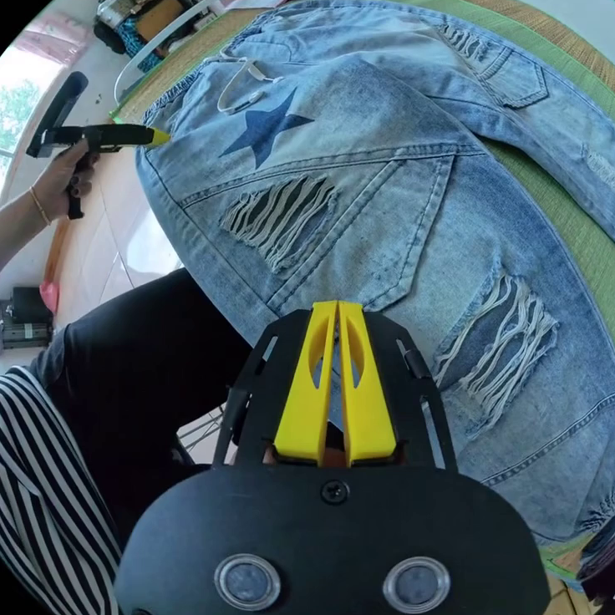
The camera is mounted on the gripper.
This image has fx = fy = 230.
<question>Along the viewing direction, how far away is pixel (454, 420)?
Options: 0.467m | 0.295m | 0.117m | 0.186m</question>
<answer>0.186m</answer>
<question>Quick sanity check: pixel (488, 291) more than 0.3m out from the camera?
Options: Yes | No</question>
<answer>No</answer>
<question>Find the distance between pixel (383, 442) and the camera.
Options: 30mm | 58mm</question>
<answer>58mm</answer>
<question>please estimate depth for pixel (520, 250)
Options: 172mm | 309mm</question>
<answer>172mm</answer>
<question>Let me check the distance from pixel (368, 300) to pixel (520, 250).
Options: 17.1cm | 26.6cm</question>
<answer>17.1cm</answer>
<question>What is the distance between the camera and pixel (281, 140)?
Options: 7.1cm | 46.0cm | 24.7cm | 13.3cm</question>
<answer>24.7cm</answer>
